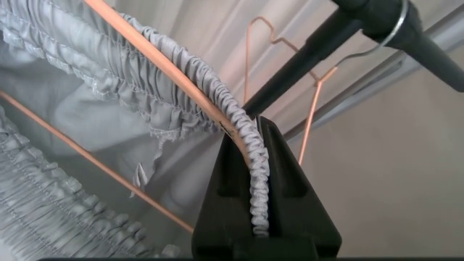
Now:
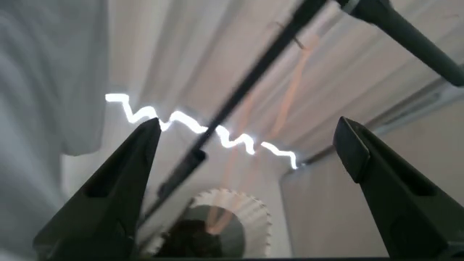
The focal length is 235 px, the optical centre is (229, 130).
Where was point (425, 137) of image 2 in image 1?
[394, 107]
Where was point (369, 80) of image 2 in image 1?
[340, 54]
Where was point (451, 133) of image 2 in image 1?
[417, 102]
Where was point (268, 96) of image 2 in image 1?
[241, 79]
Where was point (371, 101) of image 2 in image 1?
[342, 74]
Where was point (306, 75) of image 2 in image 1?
[278, 54]
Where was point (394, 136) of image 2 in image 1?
[365, 108]
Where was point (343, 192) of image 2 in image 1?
[322, 166]
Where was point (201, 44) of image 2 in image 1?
[162, 32]
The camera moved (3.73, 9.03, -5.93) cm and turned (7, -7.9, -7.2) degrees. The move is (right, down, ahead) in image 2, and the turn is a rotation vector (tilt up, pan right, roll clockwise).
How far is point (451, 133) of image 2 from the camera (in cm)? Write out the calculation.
Same point in image 1: (417, 102)
Lens distortion: too large to triangulate
Depth by eye ≈ 91.8 cm
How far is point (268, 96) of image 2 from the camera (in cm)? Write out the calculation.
Same point in image 1: (241, 79)
Lens distortion: small
With the camera's turn undone = (241, 79) rotated by (-7, 7.9, 7.2) degrees = (278, 112)
Shift in y = 112 - 96 = 16 px
Pixels from centre = 112 - 130 = -18 px
Depth = (focal length × move down - pixels from centre × move ahead) / shift = (235 × 9.03 - (-18) × (-5.93)) / 16 = (2122.05 - 106.74) / 16 = 2015.31 / 16 = 126.0 cm
